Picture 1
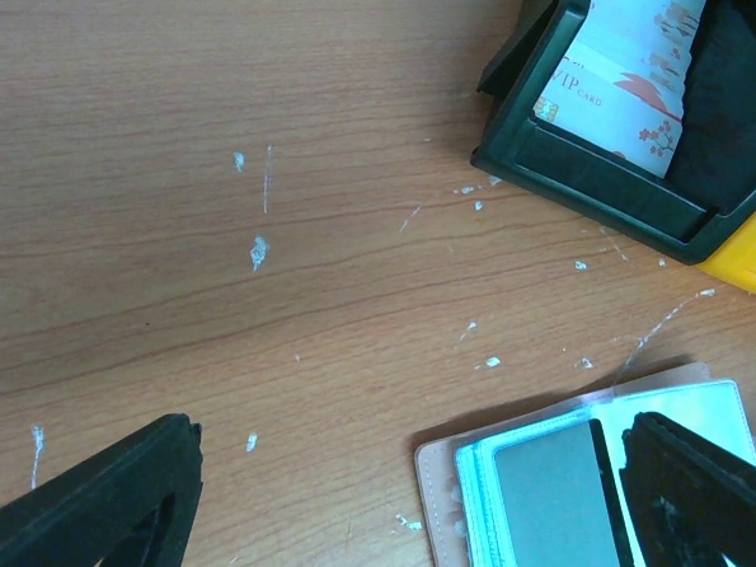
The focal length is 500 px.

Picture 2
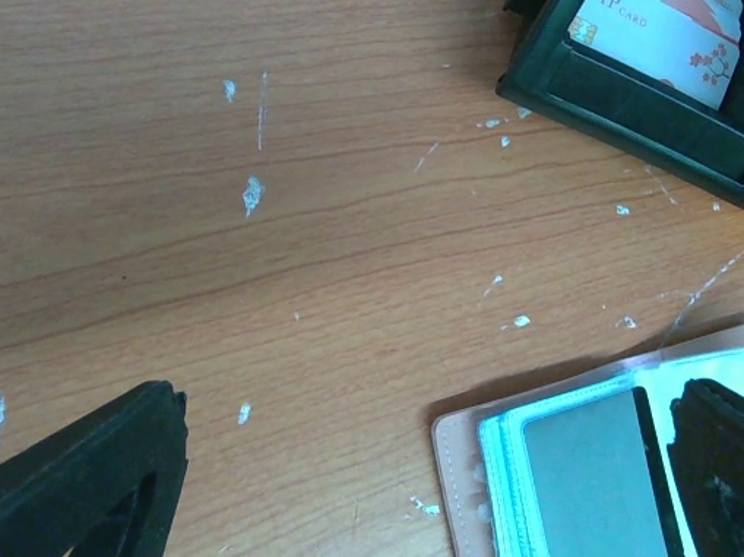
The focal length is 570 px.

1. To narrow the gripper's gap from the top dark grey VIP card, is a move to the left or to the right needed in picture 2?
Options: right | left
right
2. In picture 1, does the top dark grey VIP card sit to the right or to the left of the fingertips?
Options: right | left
right
